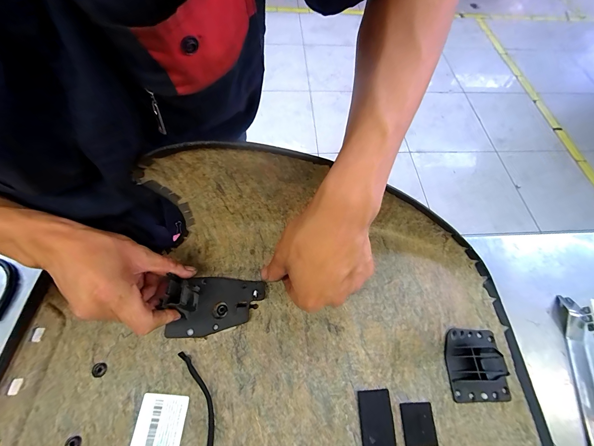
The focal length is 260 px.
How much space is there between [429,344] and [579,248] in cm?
31.9

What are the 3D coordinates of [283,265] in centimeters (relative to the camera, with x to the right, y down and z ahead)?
(-1.3, 3.9, 24.8)

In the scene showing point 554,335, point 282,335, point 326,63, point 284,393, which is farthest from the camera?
point 326,63

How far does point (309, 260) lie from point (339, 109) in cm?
173.7

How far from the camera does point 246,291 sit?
1.053ft

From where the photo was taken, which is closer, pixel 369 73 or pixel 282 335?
pixel 369 73

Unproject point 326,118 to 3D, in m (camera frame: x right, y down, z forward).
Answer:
(0.205, -0.717, 1.817)

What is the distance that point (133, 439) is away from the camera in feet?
0.869

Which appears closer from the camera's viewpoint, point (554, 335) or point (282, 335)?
point (282, 335)

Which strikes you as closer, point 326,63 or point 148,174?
point 148,174

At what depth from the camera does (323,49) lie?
1.974 metres

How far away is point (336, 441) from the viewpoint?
0.823ft

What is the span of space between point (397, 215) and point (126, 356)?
358 mm

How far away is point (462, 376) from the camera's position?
1.012 feet

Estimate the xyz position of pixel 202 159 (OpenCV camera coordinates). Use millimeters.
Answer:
(-95, -64, 267)

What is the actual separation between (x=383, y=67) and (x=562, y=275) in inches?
17.05

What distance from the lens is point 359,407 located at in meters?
0.263

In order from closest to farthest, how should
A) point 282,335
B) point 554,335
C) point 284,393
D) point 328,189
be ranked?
point 328,189
point 284,393
point 282,335
point 554,335

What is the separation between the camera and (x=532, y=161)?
149.5 centimetres

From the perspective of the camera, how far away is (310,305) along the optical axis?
235 millimetres

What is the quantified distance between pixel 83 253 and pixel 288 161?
21.3 centimetres

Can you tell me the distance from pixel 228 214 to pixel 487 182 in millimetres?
1594

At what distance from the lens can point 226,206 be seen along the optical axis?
349 millimetres
